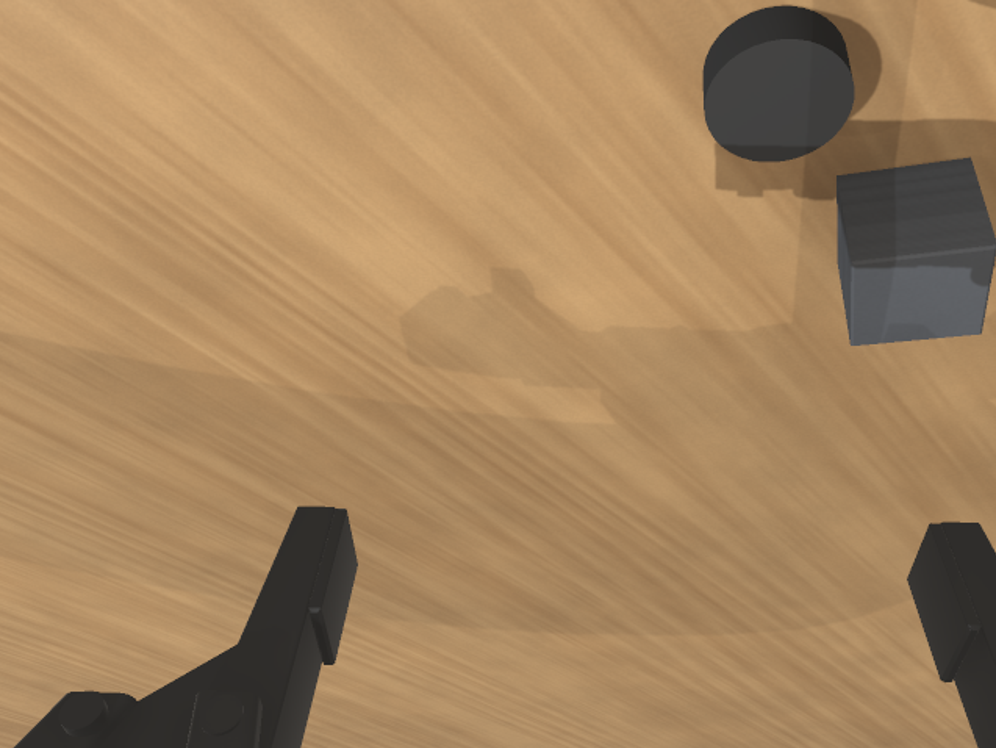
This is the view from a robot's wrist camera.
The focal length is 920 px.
the cap seen at (777,85) side relative to gripper (left/right): right
the block seen at (913,252) separation from fingertips: 9.3 cm
the spot at (476,338) horizontal side vs hand: left
the spot at (121,290) left/right of gripper: left
axial distance tip to the spot at (121,290): 11.9 cm
claw tip to the spot at (829,503) distance: 20.1 cm
